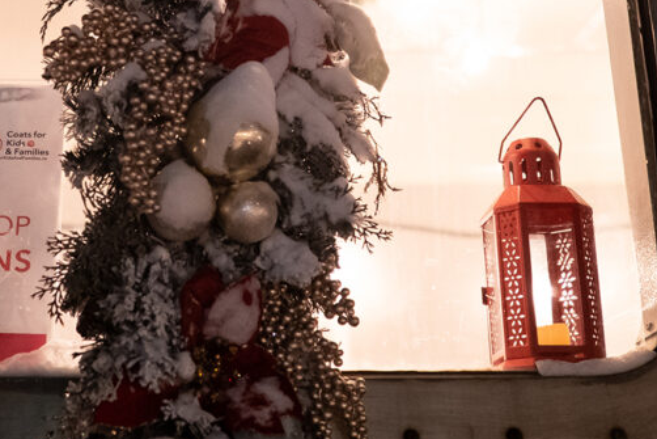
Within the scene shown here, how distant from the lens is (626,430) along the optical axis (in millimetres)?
1180

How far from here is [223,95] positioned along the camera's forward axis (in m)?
0.93

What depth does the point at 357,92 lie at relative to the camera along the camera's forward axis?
103cm

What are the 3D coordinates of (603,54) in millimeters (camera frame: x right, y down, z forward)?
(357, -216, 1420)

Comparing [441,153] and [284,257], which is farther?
[441,153]

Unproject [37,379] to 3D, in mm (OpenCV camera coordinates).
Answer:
(-297, 164, 1066)

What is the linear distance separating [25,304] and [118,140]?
0.28 metres

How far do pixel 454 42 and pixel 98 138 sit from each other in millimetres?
628

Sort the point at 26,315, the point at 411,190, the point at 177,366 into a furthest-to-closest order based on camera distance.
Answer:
the point at 411,190
the point at 26,315
the point at 177,366

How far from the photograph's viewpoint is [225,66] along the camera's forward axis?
0.96 meters

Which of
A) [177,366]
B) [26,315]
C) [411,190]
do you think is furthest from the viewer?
[411,190]

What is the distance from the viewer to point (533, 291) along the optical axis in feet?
3.95

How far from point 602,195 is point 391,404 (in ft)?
1.43

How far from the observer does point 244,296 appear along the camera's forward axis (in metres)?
0.93

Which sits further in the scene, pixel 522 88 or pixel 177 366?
pixel 522 88

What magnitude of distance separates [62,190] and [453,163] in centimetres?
50

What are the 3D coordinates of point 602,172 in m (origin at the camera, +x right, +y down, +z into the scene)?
(0.34, -0.06, 1.39)

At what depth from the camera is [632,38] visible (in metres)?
1.32

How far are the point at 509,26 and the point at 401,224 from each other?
0.34 metres

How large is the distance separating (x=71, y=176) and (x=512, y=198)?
1.68ft

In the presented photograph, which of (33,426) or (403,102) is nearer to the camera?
(33,426)

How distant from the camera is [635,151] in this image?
51.2 inches

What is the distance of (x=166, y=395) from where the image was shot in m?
0.90
